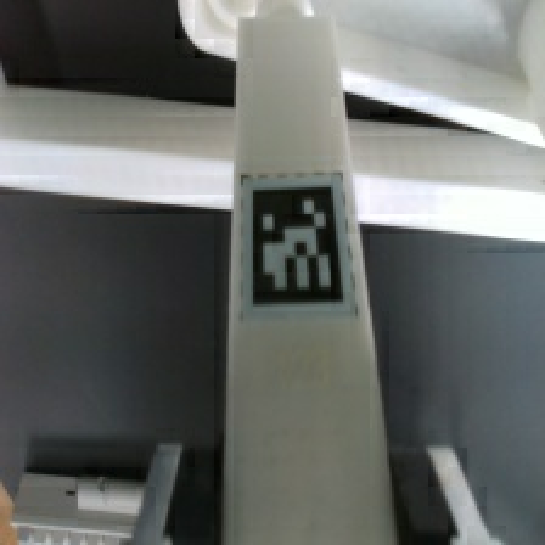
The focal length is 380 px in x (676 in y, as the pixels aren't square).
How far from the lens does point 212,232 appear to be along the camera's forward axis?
0.276 m

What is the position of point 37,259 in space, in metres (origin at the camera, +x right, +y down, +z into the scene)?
(-0.182, -0.004, 0.294)

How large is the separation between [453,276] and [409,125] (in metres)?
0.089

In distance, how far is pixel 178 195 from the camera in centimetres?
22.4

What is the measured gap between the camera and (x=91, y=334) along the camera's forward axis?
0.329m

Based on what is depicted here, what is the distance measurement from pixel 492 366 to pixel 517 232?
123 millimetres

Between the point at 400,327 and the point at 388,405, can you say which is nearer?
the point at 400,327

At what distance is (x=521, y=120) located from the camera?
0.198 m

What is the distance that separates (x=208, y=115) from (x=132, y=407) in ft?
0.707

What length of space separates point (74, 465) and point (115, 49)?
30.9 centimetres

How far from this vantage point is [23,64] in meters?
0.226

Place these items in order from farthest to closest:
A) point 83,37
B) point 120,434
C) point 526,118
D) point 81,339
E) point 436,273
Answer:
point 120,434 > point 81,339 > point 436,273 > point 83,37 > point 526,118

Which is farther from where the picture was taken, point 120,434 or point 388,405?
point 120,434

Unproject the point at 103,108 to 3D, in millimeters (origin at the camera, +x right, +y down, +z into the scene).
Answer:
(-102, -53, 227)

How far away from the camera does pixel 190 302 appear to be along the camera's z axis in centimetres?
30.8

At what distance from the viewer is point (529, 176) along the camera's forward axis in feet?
0.722

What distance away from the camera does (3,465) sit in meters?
0.432

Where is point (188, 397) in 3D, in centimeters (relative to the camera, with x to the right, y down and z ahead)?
(-8.3, 6.9, 36.3)

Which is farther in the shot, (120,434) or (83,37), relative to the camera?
(120,434)

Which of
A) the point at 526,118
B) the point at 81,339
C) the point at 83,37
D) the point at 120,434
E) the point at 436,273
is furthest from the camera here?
the point at 120,434

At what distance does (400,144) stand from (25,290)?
29.0 cm

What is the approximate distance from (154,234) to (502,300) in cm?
26.3

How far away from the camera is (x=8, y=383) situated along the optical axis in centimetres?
36.3
